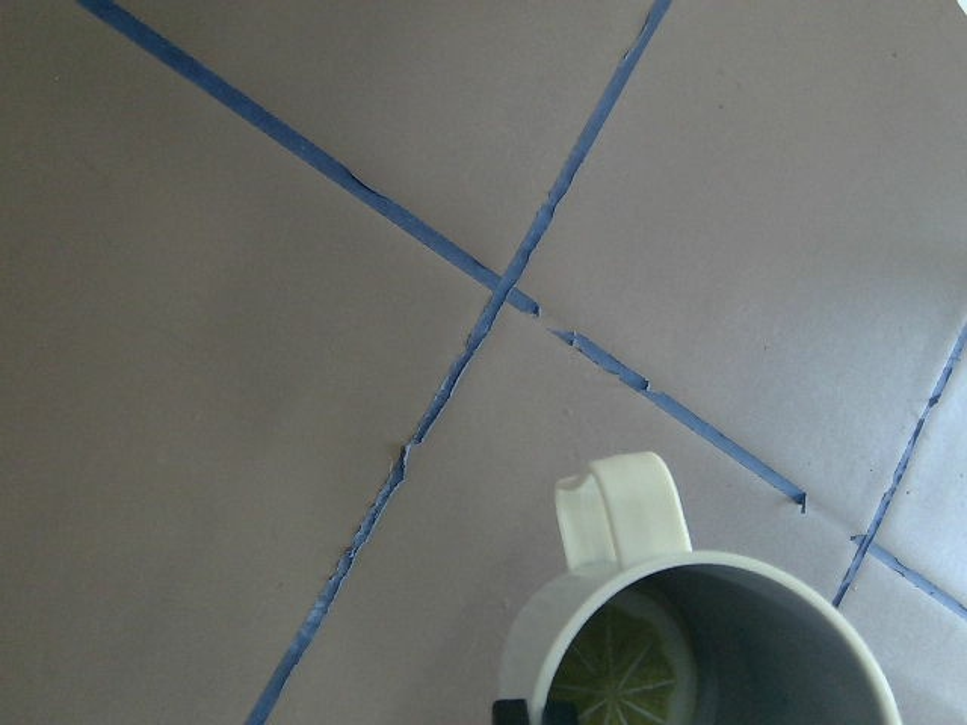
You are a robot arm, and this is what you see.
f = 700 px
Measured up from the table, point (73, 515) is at 0.0 centimeters.
